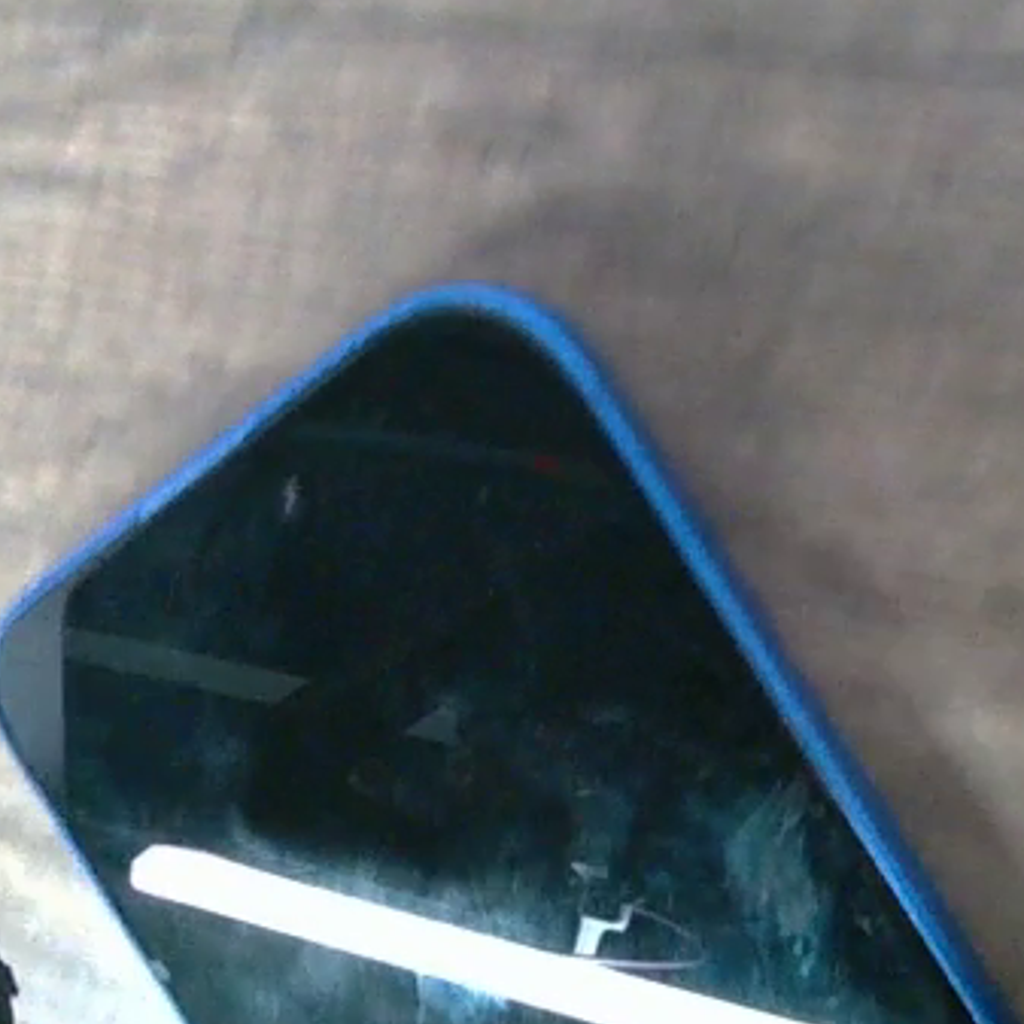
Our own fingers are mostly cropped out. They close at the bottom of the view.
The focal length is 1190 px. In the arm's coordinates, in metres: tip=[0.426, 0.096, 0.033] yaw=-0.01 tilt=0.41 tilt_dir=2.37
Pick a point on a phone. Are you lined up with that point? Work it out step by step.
Phone: pixel (408, 721)
Going straight down, the gripper lands at: (582, 944)
Error right in the image ~ -0.016 m
Error up in the image ~ 0.020 m
Image right, in the arm's axes = (cos(yaw), sin(yaw)) = (cos(-0.01), sin(-0.01)) = (1.000, -0.010)
Image up, in the arm's axes = (-sin(yaw), cos(yaw)) = (0.010, 1.000)
Move = error right * image right + error up * image up = -0.016 * (1.000, -0.010) + 0.020 * (0.010, 1.000) = (-0.016, 0.020) m
Target = tip + move = (0.426, 0.096) + (-0.016, 0.020) = (0.410, 0.116) m
Length of the move = sqrt((-0.016)**2 + 0.020**2) = 0.026 m
Lined up (within 0.02 m)? 0.026 >= 0.02, so no
